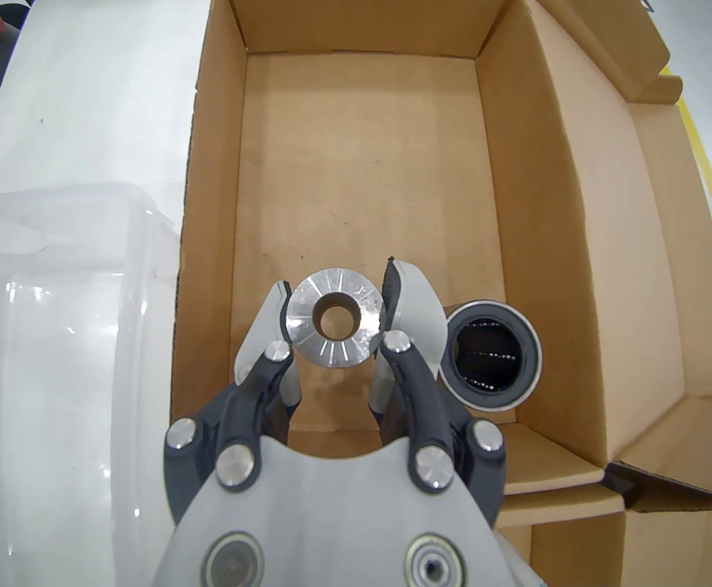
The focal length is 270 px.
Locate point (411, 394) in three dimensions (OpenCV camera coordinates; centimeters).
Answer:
(1.8, 3.1, 7.4)

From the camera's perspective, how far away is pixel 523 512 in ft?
0.374

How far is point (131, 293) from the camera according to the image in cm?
9.8

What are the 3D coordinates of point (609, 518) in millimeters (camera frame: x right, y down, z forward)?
(139, 125, 121)

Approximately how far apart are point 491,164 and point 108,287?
1.025 ft

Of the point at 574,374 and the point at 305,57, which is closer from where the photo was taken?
the point at 574,374

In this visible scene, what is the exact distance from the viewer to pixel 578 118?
15.7cm

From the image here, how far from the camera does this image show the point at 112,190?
0.101m

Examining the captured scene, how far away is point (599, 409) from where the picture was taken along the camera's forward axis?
0.124 metres

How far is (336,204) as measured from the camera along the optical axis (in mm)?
203

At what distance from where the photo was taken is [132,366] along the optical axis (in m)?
0.094

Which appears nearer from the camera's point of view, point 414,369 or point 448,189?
point 414,369

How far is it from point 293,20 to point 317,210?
153 mm

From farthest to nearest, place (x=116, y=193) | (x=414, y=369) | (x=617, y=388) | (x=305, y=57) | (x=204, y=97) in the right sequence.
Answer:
(x=305, y=57)
(x=204, y=97)
(x=617, y=388)
(x=116, y=193)
(x=414, y=369)

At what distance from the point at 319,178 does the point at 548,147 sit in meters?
0.156

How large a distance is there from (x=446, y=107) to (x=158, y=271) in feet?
0.800

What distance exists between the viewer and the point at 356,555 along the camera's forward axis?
0.045m

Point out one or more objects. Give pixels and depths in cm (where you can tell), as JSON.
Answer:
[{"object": "box floor", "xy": [356, 165], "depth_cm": 20.9}, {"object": "silver ring", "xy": [302, 324]}, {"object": "black sleeve", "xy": [489, 356], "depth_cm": 13.3}]
